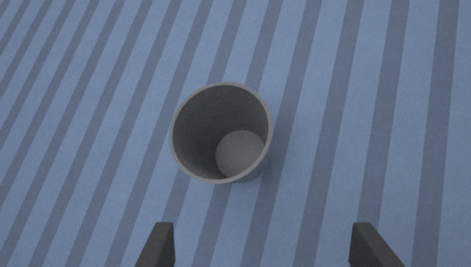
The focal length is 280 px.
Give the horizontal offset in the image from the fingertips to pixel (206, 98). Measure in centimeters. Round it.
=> 4cm left.
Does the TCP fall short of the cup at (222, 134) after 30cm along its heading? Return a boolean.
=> False
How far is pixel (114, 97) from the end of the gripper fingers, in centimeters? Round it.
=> 31cm.
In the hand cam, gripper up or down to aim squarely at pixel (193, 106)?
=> Up.
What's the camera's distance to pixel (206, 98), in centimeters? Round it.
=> 25cm.
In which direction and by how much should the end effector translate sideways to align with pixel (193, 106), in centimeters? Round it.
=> 5cm left.
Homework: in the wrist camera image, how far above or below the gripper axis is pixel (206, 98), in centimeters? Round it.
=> 3cm up.
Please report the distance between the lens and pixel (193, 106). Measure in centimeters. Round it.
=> 24cm.
